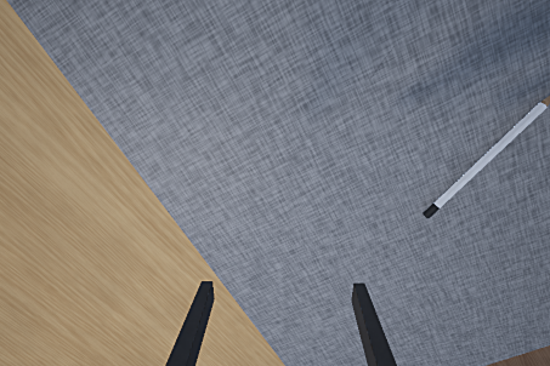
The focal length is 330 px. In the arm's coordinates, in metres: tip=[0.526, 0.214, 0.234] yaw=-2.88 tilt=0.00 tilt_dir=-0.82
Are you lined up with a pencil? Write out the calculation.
Pencil: at (491, 154)
Where the gripper would land: (285, 177)
Offset right in the picture ≈ 0.166 m
Offset up in the picture ≈ 0.025 m
Picture right, in the arm's axes = (cos(yaw), sin(yaw)) = (cos(-2.88), sin(-2.88)) = (-0.966, -0.259)
Picture up, in the arm's axes = (-sin(yaw), cos(yaw)) = (0.259, -0.966)
Move = offset right × picture right + offset up × picture up = 0.166 × (-0.966, -0.259) + 0.025 × (0.259, -0.966) = (-0.154, -0.067) m
Goal = tip + move = (0.526, 0.214) + (-0.154, -0.067) = (0.372, 0.147) m
Length of the move = √((-0.154)² + (-0.067)²) = 0.168 m
Lined up (within 0.02 m)? 0.168 ≥ 0.02, so no
